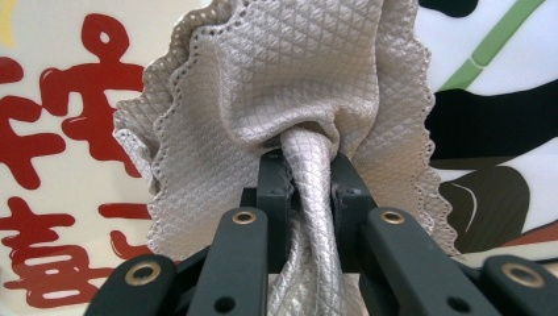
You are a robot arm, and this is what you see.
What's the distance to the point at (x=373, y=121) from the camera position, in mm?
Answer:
Looks like 96 mm.
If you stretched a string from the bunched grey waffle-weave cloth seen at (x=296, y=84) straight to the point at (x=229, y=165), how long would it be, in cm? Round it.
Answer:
Straight line: 4 cm.
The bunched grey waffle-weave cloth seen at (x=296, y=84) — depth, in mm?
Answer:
Estimated at 90 mm.
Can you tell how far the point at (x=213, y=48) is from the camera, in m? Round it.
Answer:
Roughly 0.08 m from the viewpoint.
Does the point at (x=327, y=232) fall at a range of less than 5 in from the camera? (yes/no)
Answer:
Yes.
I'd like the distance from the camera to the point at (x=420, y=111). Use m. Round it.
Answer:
Its depth is about 0.10 m.
